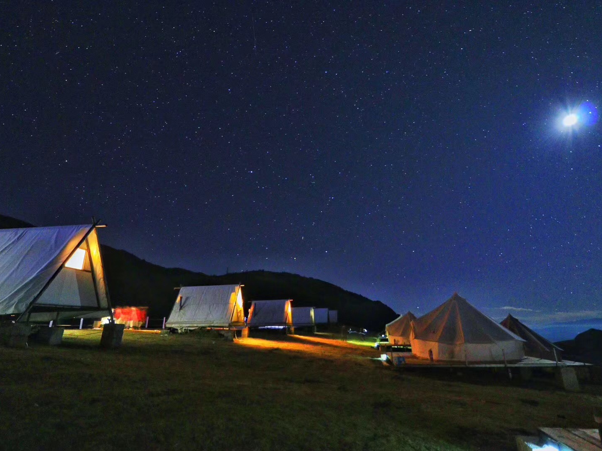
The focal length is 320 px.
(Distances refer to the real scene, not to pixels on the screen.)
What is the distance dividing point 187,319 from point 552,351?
94.1ft

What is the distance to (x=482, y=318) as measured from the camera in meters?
17.6

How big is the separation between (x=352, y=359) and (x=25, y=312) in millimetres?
15835

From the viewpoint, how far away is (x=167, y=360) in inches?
495

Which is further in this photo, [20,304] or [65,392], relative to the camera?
[20,304]

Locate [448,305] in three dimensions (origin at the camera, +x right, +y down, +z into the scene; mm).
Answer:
(9250, 5029, 19169)

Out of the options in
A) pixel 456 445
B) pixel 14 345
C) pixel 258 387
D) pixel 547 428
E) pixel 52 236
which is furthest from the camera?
pixel 52 236

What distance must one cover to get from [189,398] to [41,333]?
32.4 feet

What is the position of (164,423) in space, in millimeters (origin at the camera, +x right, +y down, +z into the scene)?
(-2138, 3144, 5085)

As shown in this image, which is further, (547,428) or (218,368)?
(218,368)

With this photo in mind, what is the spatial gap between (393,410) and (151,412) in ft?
18.5

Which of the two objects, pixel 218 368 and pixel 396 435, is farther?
pixel 218 368

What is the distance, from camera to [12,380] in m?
6.63

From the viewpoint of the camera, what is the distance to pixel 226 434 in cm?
491

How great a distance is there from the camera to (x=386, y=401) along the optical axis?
28.8 feet

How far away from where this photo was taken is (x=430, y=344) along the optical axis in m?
17.9

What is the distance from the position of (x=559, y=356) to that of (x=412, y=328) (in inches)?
330

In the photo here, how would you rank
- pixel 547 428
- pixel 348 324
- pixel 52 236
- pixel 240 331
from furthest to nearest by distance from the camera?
pixel 348 324
pixel 240 331
pixel 52 236
pixel 547 428

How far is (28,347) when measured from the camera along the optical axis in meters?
11.2

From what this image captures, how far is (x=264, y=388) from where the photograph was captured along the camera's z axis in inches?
353

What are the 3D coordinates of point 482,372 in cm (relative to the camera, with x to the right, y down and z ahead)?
(944, 766, 1584)

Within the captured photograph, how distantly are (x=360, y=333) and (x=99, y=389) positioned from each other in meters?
45.8

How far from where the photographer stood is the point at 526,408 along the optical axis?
9.56 meters
